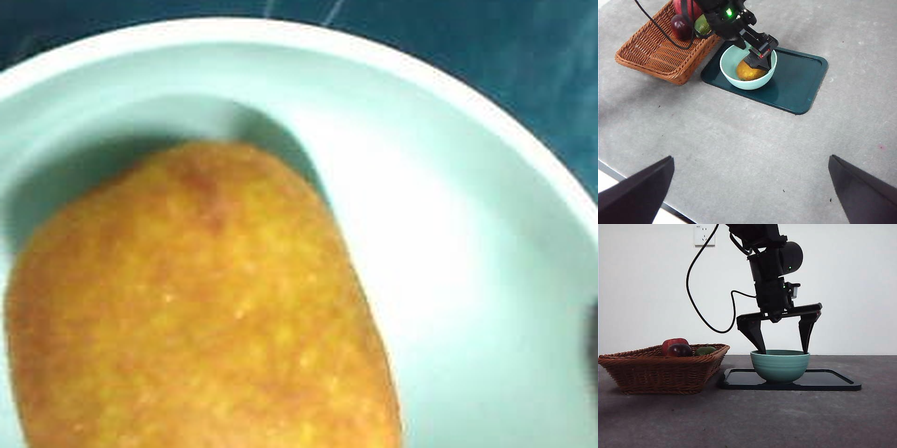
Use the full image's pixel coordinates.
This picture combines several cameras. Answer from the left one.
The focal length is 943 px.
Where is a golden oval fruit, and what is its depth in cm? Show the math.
Position in the image: (203, 367)
Edges: (28, 442), (376, 326)
Size in pixels = √((376 - 28)² + (442 - 326)²) = 367 px
Actual size ≈ 5.5 cm
Depth = focal length · actual size / size in pixels = 943 · 5.5 / 367 = 14.1 cm
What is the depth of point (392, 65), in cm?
12.7
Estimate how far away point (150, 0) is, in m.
0.18
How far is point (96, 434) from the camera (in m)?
0.13
